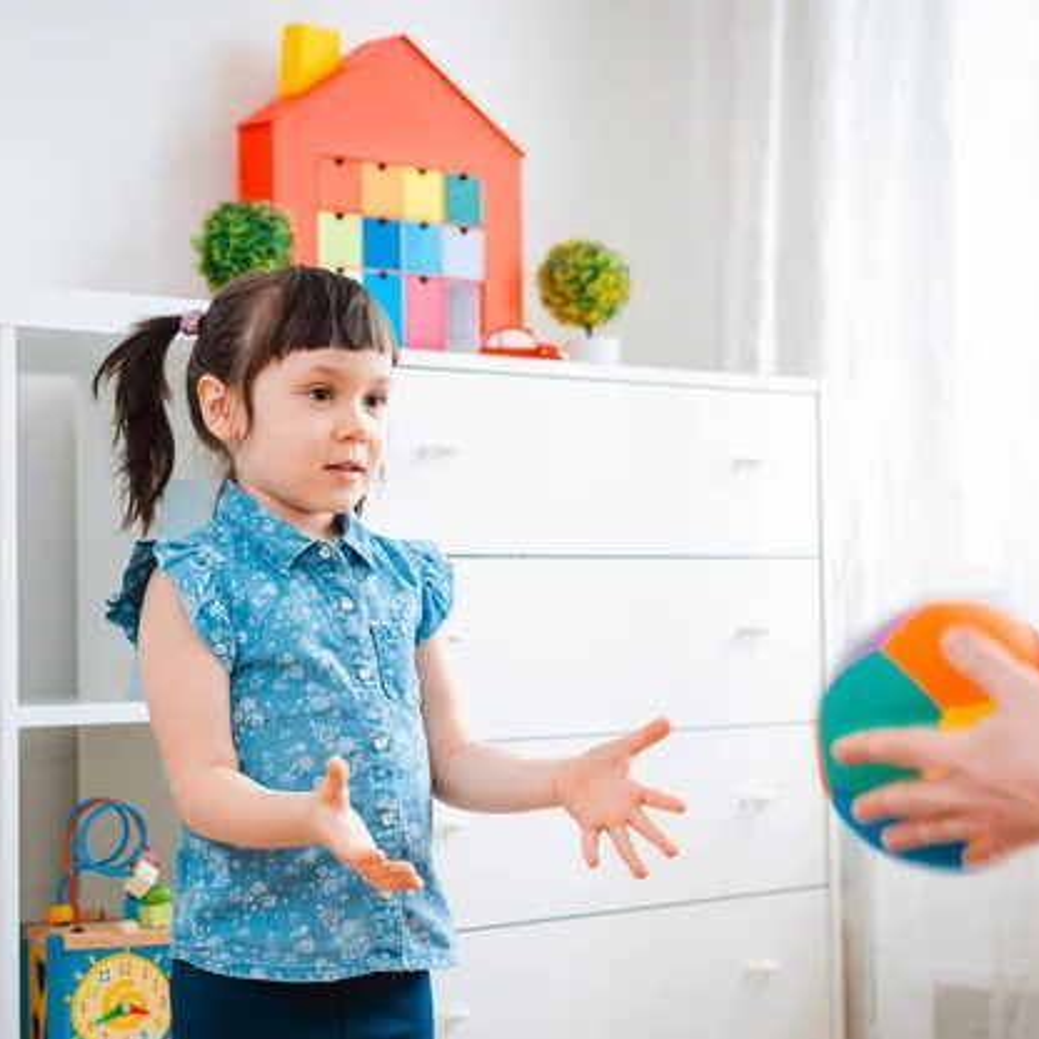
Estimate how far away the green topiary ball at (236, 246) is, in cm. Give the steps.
Edges: (196, 256), (289, 219)
Real size ≈ 12.2 cm
Apparent size = √((289 - 196)² + (256 - 219)²) = 100 px
Focal length ≈ 1960 px
Distance = focal length × real size / apparent size = 1960 × 12.2 / 100 = 239.1 cm
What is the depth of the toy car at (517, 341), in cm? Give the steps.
Edges: (479, 348), (565, 355)
Real size ≈ 11.4 cm
Apparent size = √((565 - 479)² + (355 - 348)²) = 86 px
Distance = focal length × real size / apparent size = 1960 × 11.4 / 86 = 259.8 cm
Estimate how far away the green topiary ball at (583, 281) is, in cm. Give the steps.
Edges: (588, 239), (588, 336)
Real size ≈ 13.7 cm
Apparent size = 336 - 239 = 97 px
Distance = focal length × real size / apparent size = 1960 × 13.7 / 97 = 276.8 cm
